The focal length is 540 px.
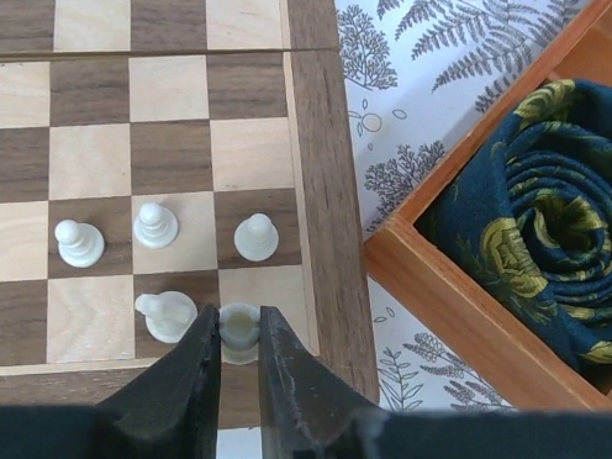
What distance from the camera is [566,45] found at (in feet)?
0.700

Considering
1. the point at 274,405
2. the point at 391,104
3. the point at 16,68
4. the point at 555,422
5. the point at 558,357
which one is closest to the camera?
the point at 555,422

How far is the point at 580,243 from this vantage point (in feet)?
0.673

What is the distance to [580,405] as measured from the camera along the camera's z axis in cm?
17.6

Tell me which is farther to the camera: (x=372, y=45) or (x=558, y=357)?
(x=372, y=45)

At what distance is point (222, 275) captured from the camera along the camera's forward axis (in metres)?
0.191

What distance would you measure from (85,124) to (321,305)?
0.113m

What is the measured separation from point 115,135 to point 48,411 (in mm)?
183

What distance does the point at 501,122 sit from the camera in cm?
18.1

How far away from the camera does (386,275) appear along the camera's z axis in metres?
0.213

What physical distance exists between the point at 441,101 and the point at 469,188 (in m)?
0.091

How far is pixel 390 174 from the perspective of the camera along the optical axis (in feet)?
0.791

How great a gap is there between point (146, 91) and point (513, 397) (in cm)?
18.6

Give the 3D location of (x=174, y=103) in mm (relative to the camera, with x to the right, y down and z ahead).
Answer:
(-52, -49, 207)

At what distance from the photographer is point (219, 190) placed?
20.0 cm

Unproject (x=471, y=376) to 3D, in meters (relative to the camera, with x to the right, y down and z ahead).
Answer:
(0.066, 0.060, 0.221)

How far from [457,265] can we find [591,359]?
0.050 m

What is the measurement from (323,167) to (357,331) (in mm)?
63

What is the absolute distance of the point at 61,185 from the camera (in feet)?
0.625

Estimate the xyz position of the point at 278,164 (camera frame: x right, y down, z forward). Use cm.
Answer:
(-1.1, -2.5, 20.6)

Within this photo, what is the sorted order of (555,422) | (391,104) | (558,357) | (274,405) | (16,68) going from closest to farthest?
(555,422), (274,405), (558,357), (16,68), (391,104)

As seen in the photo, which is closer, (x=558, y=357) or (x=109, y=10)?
(x=558, y=357)

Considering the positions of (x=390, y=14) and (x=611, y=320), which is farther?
(x=390, y=14)
